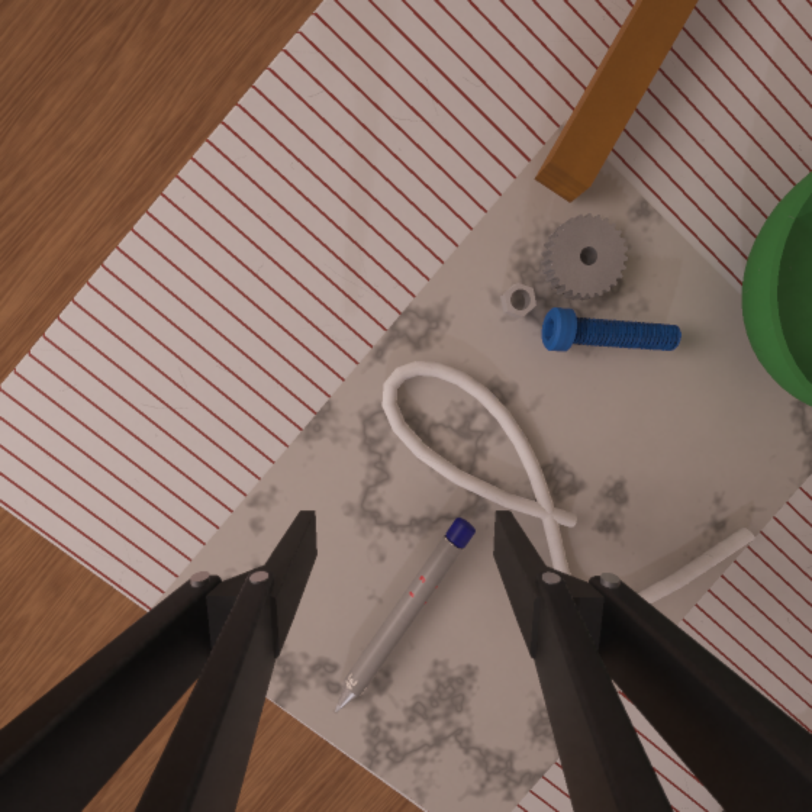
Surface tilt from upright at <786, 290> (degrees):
90°
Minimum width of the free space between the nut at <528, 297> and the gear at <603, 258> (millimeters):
9 millimetres
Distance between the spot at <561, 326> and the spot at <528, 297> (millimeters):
22 millimetres
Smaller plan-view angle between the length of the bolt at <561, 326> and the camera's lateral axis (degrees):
4°
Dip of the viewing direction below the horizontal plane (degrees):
83°
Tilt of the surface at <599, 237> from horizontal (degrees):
0°
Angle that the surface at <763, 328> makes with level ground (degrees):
84°
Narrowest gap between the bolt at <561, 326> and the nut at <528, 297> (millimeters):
6 millimetres
